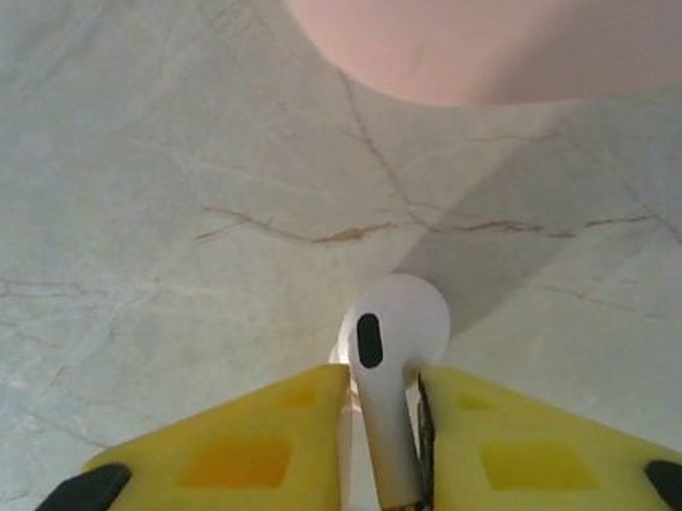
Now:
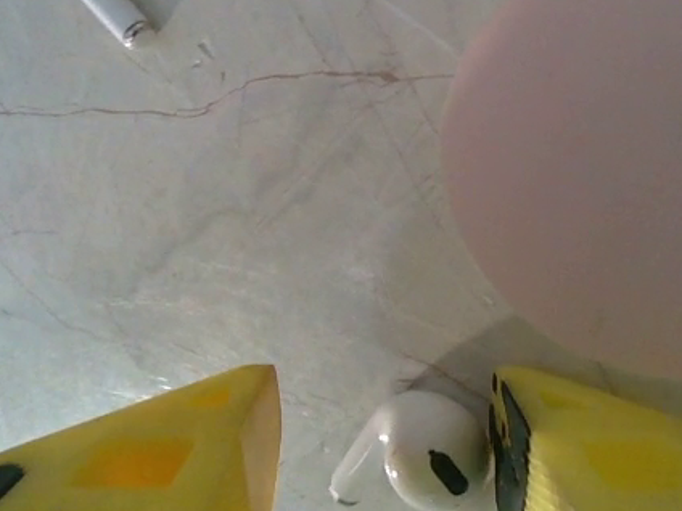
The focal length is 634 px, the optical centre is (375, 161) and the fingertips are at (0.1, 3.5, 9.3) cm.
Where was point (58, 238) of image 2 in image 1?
out of view
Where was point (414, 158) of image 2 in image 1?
out of view
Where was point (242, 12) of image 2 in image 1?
out of view
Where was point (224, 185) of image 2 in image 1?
out of view
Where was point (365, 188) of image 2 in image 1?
[153, 32]
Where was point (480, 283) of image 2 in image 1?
[279, 116]
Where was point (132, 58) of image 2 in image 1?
out of view
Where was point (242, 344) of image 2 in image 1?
[1, 241]
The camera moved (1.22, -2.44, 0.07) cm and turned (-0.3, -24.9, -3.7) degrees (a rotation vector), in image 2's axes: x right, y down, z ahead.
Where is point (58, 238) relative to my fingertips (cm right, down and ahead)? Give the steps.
Match in image 1: out of view, so can't triangulate
Depth by eye ≈ 14.0 cm
Right of the camera = (x − centre x) × depth ÷ focal length = (58 − 375) × 14.0 ÷ 634 = -7.0 cm
Down from the camera = (y − centre y) × depth ÷ focal length = (238 − 161) × 14.0 ÷ 634 = 1.7 cm
Offset = (right, down, depth) − fingertips = (-7.0, 1.7, 14.0) − (0.1, 3.5, 9.3) = (-7.1, -1.8, 4.7) cm
If I closed now, would that point be between the fingertips? no
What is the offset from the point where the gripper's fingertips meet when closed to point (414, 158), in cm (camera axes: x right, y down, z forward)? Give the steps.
Match in image 1: out of view, so can't triangulate
Depth by eye ≈ 9.2 cm
Right of the camera = (x − centre x) × depth ÷ focal length = (414 − 375) × 9.2 ÷ 634 = 0.6 cm
Down from the camera = (y − centre y) × depth ÷ focal length = (158 − 161) × 9.2 ÷ 634 = 0.0 cm
Offset = (right, down, depth) − fingertips = (0.6, 0.0, 9.2) − (0.1, 3.5, 9.3) = (0.5, -3.5, -0.1) cm
If I closed now, would that point be between the fingertips? no
